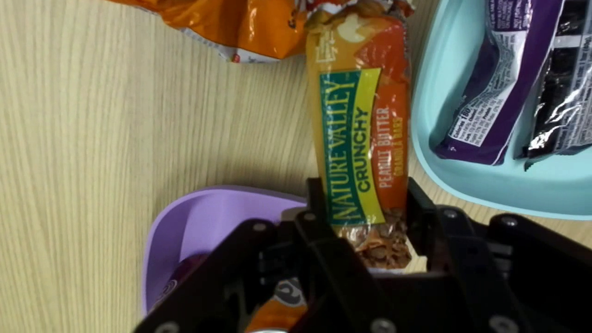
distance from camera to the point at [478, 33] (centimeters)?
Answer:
Roughly 21.5 cm.
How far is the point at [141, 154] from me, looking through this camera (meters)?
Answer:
0.258 m, roughly.
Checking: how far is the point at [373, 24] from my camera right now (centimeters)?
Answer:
Somewhere near 12.8 cm.
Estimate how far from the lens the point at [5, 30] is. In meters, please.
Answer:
0.226 m from the camera.
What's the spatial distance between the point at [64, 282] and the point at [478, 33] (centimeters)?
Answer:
Around 39.0 cm, point to point.
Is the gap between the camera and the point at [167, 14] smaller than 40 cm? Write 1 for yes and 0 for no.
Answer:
1
